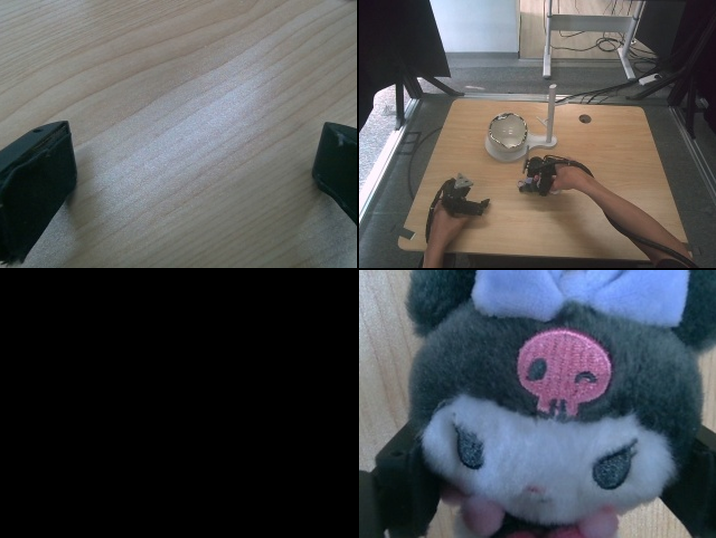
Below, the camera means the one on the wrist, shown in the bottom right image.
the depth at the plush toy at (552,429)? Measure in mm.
About 63 millimeters from the camera.
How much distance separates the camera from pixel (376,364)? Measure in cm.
Looks like 9.5 centimeters.
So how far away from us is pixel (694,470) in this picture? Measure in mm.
74 millimeters or so.
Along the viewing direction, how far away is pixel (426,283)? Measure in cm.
Around 6.0 centimeters.
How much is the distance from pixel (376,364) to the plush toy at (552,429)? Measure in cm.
Approximately 7.1 centimeters.
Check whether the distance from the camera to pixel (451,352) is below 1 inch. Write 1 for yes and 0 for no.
0
